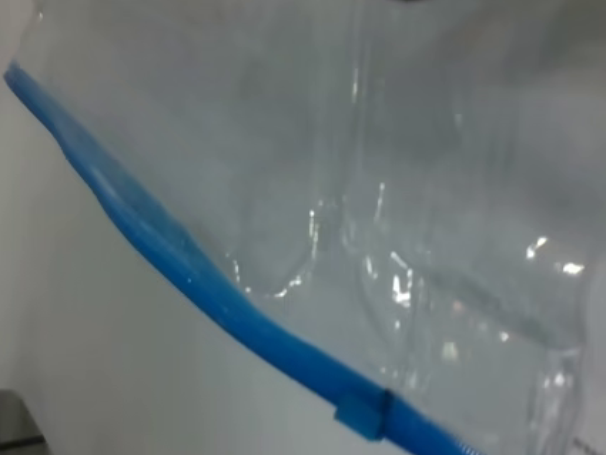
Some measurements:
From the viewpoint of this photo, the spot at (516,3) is 22 cm away.
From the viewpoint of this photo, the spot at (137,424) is 38 cm away.
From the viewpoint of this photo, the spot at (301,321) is 29 cm away.
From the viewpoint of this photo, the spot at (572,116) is 21 cm away.
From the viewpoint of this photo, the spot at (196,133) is 35 cm away.
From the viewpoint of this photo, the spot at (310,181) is 29 cm away.
